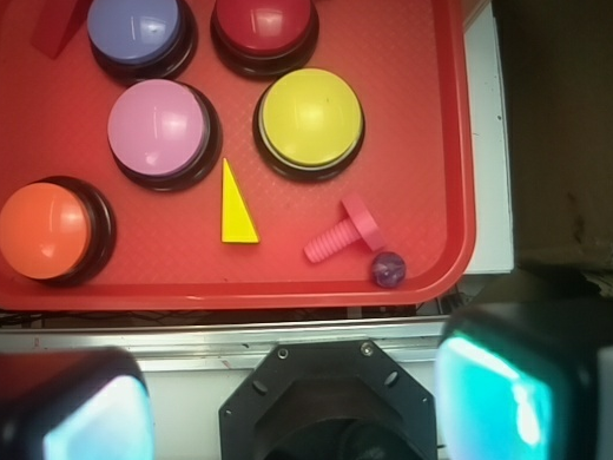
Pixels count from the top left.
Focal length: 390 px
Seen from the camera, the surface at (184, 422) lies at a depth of 28.0 cm.
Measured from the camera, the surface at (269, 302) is 28.5 cm away.
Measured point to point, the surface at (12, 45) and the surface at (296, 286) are 31.3 cm apart.
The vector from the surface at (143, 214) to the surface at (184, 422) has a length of 16.1 cm.
